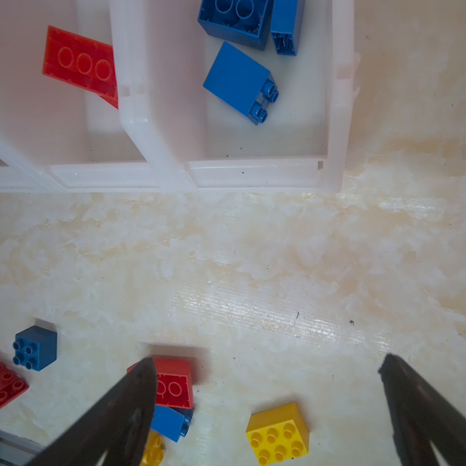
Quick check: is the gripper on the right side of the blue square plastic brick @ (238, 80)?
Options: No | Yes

Yes

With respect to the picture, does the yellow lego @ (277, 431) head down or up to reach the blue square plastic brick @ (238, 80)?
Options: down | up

up

